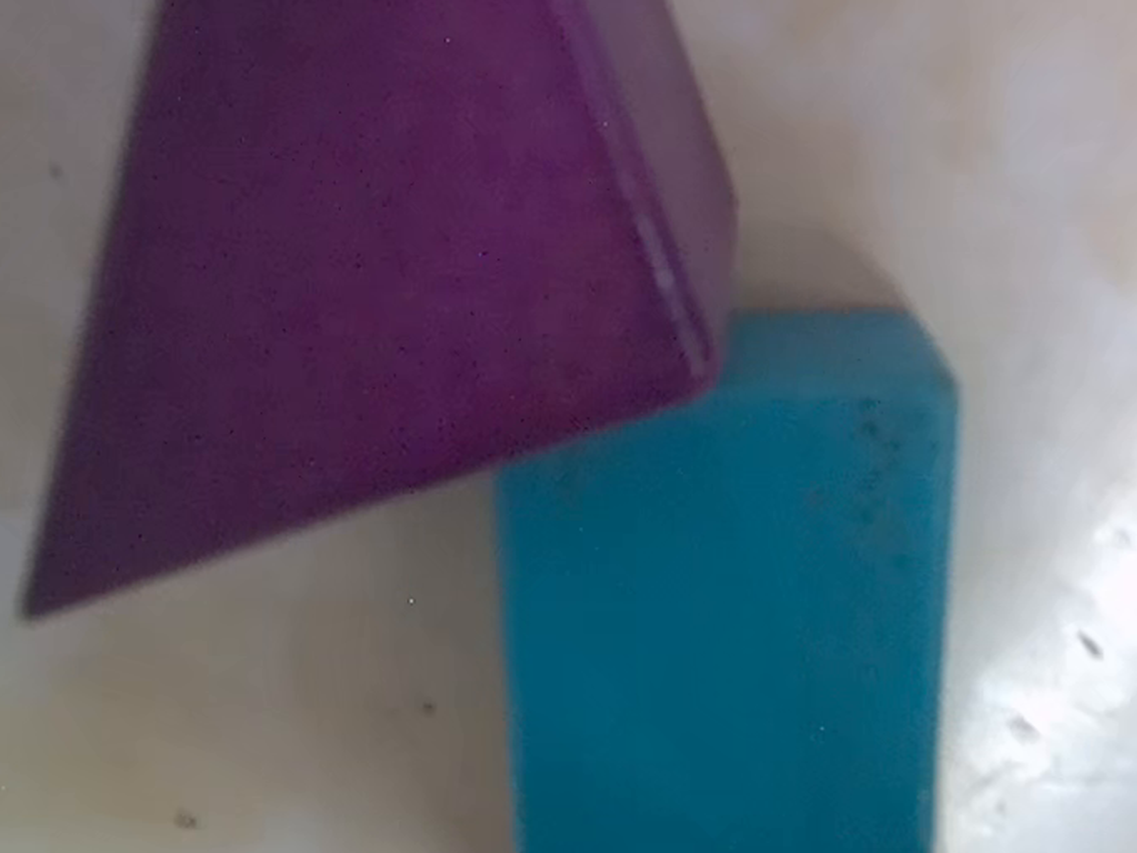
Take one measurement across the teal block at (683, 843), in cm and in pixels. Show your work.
Real size ≈ 2.9 cm
Edge pixels: (520, 843), (930, 843)
Size in the image = 930 - 520 = 410 px
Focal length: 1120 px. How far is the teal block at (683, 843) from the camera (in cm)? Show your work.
Depth = focal length · real size / size in the image = 1120 · 2.9 / 410 = 7.9 cm
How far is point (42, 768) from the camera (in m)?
0.103
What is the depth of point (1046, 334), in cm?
8.3
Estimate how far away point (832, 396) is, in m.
0.071
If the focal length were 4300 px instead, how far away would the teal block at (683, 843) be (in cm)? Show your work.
Depth = focal length · real size / size in the image = 4300 · 2.9 / 410 = 30.4 cm
